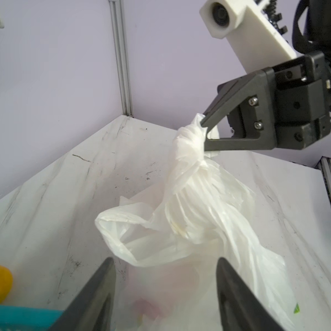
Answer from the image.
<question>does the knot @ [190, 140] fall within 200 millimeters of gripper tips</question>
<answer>yep</answer>
